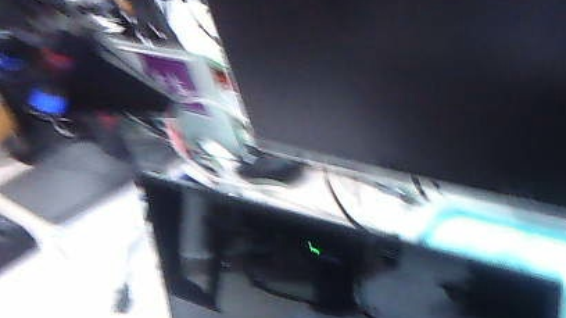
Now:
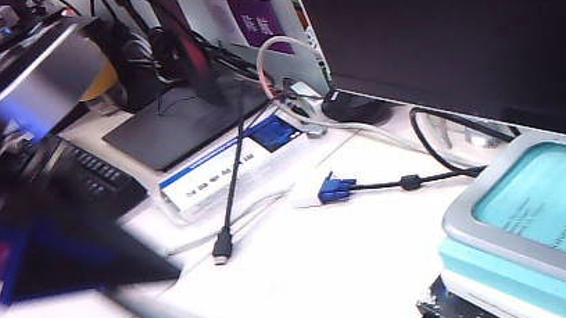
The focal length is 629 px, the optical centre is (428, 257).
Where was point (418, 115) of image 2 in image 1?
[331, 176]
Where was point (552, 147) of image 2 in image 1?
[463, 215]
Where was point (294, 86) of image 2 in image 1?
[206, 147]
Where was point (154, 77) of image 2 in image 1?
[56, 130]
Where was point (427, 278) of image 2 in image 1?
out of view
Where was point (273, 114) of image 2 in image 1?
[183, 172]
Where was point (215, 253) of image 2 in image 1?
[112, 308]
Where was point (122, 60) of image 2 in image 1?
[25, 112]
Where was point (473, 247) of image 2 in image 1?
hidden
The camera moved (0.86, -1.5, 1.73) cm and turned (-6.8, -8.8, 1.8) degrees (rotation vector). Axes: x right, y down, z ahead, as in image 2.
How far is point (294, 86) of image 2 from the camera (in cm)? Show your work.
Match in image 1: (206, 147)
Lens distortion: small
Without the rotation = (206, 147) rotated by (6.8, 8.8, -1.8) degrees = (301, 80)
Disparity in x = 301 - 294 = 7 px, too small to triangulate
Depth by eye ~ 93.6 cm
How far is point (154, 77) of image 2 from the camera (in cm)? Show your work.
Match in image 1: (56, 130)
Lens distortion: small
Without the rotation = (56, 130) rotated by (6.8, 8.8, -1.8) degrees = (163, 73)
Disparity in x = 163 - 154 = 9 px, too small to triangulate
Depth by eye ~ 114.3 cm
